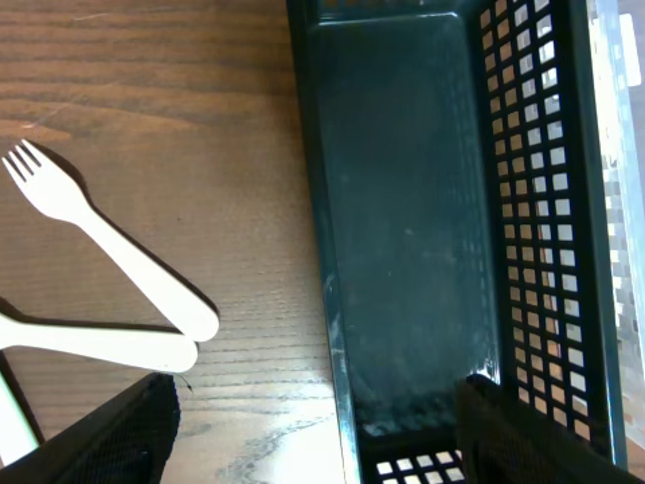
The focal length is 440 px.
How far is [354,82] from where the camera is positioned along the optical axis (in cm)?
26.4

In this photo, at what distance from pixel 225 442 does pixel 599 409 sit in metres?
0.205

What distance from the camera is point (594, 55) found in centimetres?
19.0

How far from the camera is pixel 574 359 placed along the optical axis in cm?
22.2

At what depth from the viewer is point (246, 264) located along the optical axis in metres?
0.265

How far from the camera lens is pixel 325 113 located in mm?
262

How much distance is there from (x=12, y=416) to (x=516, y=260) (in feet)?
1.014

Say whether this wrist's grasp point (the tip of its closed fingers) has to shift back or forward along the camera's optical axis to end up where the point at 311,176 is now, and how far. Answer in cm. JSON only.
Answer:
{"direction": "forward", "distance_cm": 9.2}

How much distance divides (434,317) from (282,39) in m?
0.195

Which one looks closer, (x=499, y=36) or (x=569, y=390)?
(x=569, y=390)

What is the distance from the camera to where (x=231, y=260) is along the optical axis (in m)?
0.264

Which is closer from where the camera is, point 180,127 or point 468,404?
point 468,404

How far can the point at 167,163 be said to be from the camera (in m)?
0.258

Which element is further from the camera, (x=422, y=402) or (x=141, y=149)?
(x=422, y=402)

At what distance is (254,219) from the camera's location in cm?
26.5

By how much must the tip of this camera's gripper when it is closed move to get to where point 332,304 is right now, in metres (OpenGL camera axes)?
(0.008, 0.007, -0.094)

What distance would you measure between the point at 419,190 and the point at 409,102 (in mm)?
54

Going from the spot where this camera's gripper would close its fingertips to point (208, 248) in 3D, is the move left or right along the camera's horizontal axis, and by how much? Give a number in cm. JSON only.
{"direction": "left", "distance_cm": 6.5}

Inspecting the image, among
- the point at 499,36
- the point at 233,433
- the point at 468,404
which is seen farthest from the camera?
the point at 233,433

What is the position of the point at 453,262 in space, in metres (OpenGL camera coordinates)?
(0.082, -0.013, -0.275)

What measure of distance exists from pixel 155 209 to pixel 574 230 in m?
0.223

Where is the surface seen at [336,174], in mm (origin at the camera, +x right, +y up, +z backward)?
(8, 41, -265)

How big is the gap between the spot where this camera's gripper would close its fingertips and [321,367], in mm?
184

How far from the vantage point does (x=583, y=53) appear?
0.187m

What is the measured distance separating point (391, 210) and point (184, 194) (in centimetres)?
12.6

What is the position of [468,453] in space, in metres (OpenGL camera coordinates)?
(0.030, -0.044, -0.090)

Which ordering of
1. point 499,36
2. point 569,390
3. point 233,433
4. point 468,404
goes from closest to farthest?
point 468,404, point 569,390, point 499,36, point 233,433
